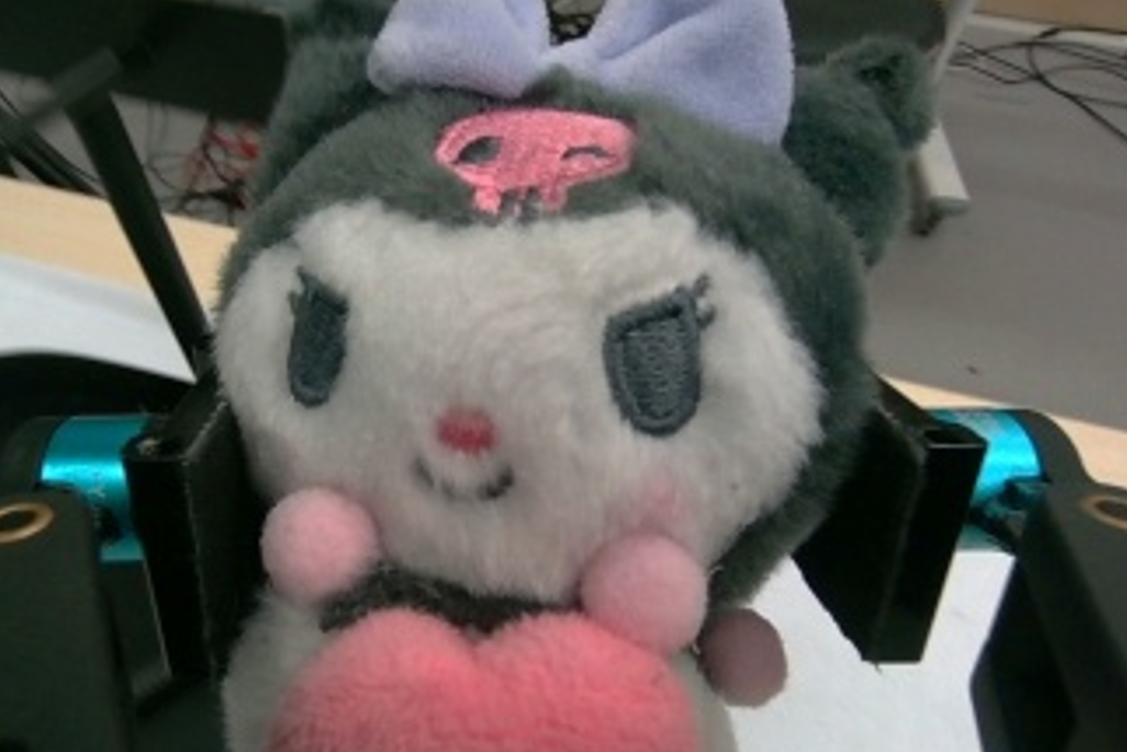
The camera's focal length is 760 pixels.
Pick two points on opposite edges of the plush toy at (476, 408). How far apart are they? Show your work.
Actual size: about 6.4 cm
Endpoints: (231, 405), (861, 414)
Apparent size = sqrt((861 - 231)^2 + (414 - 405)^2) = 630 px
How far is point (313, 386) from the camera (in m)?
0.07
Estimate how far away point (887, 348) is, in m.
1.15
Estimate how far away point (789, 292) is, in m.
0.07
